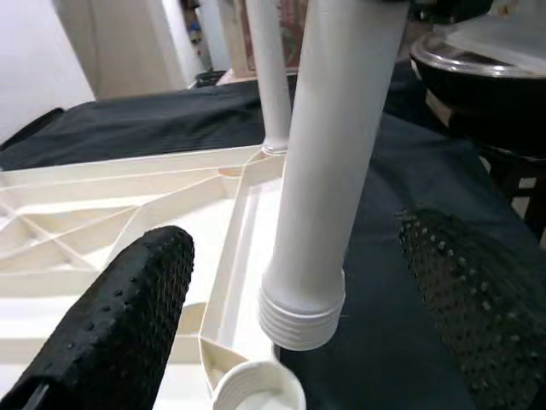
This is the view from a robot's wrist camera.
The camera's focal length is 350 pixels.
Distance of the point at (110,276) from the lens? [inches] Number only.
2.8
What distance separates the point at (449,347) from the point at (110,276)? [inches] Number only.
3.0
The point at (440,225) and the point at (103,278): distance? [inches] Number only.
3.1
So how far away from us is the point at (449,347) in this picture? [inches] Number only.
3.0
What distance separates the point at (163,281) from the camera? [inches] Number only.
3.0
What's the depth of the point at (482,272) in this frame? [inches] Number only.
2.7
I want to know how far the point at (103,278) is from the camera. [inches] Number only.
2.7
